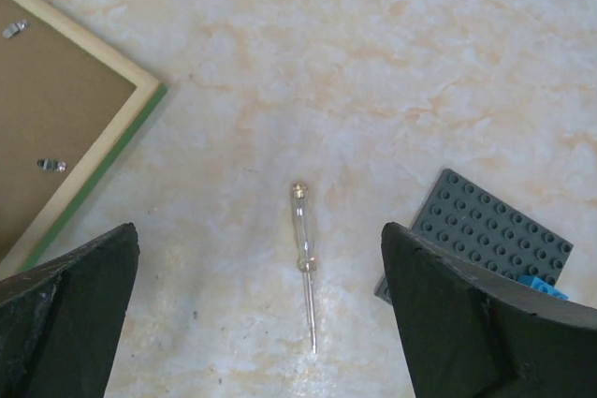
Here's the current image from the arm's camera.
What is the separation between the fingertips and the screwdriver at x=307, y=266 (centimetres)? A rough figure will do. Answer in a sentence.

The gap between the jaw tips and the screwdriver at x=307, y=266 is about 20 centimetres.

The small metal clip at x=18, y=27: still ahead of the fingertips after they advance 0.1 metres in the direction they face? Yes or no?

Yes.

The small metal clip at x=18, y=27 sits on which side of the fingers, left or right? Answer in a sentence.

The side of the gripper that the small metal clip at x=18, y=27 is on is the left.

